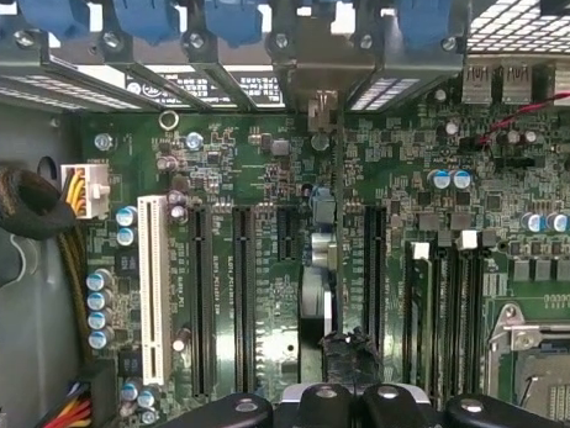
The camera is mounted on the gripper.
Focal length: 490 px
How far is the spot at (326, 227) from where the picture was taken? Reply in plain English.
The spot at (326, 227) has a depth from the camera of 6.7 inches.

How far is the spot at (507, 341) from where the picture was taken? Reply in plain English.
The spot at (507, 341) has a depth from the camera of 9.1 inches.

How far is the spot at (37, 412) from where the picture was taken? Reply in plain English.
The spot at (37, 412) has a depth from the camera of 8.2 inches.

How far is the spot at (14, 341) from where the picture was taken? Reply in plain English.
The spot at (14, 341) has a depth from the camera of 7.6 inches.

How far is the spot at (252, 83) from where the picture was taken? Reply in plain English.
The spot at (252, 83) has a depth from the camera of 6.2 inches.

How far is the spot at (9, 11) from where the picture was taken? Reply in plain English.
The spot at (9, 11) has a depth from the camera of 4.6 inches.

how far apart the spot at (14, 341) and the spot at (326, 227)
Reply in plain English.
The spot at (326, 227) lies at a distance from the spot at (14, 341) of about 5.1 inches.

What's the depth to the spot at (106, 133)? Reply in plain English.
The picture puts the spot at (106, 133) at a depth of 9.0 inches.

